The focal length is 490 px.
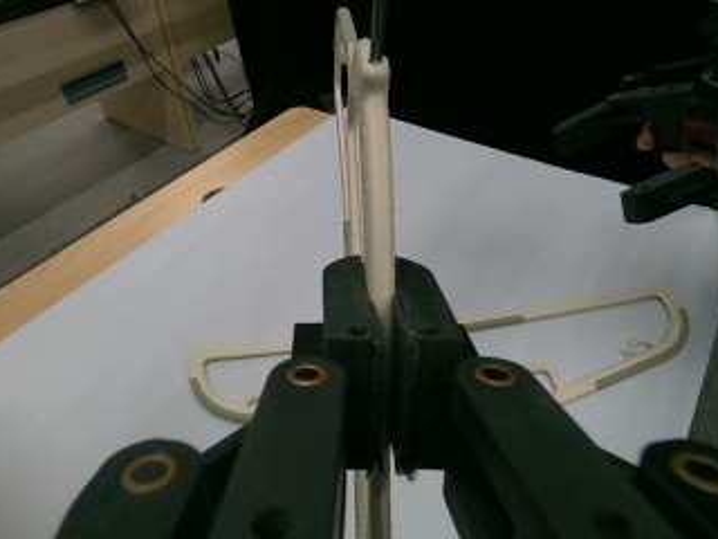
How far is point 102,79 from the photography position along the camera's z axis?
1.413 metres

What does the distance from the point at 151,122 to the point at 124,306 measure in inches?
63.78

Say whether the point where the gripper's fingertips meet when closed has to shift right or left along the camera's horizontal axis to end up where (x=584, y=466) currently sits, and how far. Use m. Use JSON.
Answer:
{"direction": "right", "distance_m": 0.024}

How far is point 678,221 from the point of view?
51.8cm

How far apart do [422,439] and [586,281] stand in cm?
42.6

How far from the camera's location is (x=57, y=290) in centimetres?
48.4

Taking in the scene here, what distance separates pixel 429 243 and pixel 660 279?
8.25 inches

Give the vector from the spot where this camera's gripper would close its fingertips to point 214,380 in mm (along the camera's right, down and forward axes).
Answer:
(-119, 82, 273)

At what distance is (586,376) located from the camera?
0.388 metres

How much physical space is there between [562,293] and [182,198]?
44.1cm

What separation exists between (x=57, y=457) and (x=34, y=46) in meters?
1.316

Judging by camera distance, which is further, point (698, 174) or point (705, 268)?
point (705, 268)

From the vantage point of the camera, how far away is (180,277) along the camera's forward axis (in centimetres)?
46.9

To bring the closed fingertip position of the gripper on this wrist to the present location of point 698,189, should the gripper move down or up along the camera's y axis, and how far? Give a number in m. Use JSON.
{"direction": "up", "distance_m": 0.051}

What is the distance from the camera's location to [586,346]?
0.409 m

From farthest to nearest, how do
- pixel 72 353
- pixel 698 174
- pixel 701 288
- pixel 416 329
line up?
pixel 701 288, pixel 72 353, pixel 698 174, pixel 416 329

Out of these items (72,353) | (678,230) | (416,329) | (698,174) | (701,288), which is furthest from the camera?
(678,230)

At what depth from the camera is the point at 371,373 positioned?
80 millimetres

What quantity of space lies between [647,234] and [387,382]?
505mm

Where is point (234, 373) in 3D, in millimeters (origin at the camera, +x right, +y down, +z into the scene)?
(-102, 85, 391)

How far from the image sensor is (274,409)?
2.51 inches

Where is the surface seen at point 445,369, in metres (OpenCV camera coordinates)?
(0.014, 0.016, 0.079)

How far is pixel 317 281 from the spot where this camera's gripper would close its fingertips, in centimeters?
35.4

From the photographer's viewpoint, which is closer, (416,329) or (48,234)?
(416,329)

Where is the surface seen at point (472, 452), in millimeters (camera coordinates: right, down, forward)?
(16, 26, 72)

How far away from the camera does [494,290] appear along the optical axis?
45.4 centimetres

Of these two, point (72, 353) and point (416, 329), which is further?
point (72, 353)
